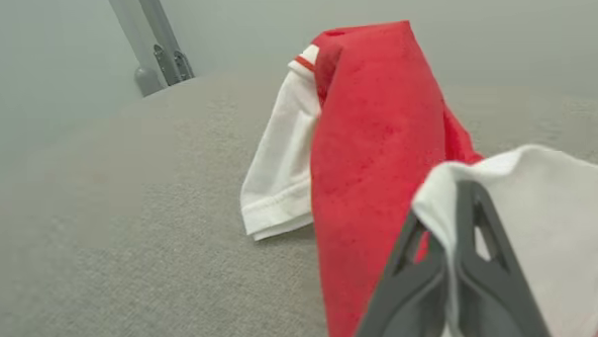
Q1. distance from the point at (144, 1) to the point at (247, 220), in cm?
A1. about 94.8 centimetres

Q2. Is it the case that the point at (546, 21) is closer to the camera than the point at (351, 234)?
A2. no

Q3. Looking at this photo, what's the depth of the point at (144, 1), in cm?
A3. about 113.4 centimetres

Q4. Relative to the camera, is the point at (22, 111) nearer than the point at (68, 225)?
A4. no

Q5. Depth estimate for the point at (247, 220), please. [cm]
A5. about 30.9 centimetres

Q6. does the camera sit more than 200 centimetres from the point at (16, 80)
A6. no

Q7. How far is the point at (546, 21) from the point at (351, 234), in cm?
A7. about 56.8 centimetres

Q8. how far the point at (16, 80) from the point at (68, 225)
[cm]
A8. about 67.7 centimetres

